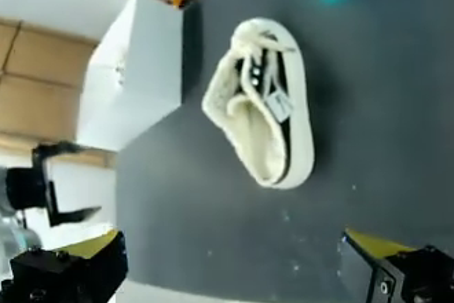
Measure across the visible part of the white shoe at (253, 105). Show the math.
Actual size ≈ 13.4 cm
Edges: (204, 111), (305, 99)
Apparent size = √((305 - 204)² + (111 - 99)²) = 102 px
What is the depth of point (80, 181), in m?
1.516
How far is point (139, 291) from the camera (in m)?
1.156
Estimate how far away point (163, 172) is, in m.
0.631
